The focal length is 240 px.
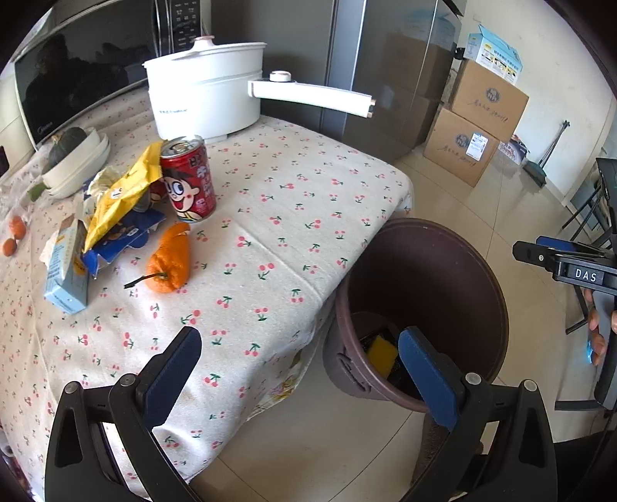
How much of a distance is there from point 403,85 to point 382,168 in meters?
0.480

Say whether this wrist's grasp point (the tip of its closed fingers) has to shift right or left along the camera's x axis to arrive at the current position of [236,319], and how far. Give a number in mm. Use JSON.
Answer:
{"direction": "left", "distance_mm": 53}

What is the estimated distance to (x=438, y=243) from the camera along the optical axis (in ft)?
1.100

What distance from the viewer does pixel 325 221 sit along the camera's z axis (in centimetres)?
25.9

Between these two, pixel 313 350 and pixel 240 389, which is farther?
pixel 313 350

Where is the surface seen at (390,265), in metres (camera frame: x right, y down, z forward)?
(0.154, 0.009, 0.391)

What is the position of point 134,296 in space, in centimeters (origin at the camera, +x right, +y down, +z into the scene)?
(-16.9, 3.6, 19.4)

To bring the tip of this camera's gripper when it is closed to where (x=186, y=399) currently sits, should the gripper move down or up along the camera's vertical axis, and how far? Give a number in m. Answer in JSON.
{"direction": "down", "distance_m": 0.073}

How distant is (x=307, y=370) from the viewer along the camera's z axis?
46.3cm

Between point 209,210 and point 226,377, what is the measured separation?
0.179 metres

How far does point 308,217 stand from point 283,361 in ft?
0.523

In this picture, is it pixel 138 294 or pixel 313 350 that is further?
pixel 313 350

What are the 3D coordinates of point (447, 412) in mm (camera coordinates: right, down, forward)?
(49, 51, 56)

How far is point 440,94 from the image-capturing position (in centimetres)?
82.4

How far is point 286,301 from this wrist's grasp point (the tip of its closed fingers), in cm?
6.7

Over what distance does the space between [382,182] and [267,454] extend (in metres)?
0.532

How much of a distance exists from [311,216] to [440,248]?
9.07 inches

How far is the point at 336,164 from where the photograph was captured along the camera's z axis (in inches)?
13.30

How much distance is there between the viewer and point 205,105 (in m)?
0.304

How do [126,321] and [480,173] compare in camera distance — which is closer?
[126,321]

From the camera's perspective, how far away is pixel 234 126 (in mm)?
365

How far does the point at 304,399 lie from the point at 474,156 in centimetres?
127.7

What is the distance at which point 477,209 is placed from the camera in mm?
892

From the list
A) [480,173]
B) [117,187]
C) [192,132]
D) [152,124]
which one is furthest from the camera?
[480,173]

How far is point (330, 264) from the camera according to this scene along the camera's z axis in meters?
0.225

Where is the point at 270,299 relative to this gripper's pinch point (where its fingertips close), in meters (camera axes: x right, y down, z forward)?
(-0.026, -0.002, 0.067)

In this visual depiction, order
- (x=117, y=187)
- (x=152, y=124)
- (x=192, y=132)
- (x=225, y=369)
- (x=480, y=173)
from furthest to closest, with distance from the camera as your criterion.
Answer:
(x=480, y=173) > (x=152, y=124) > (x=192, y=132) > (x=117, y=187) > (x=225, y=369)
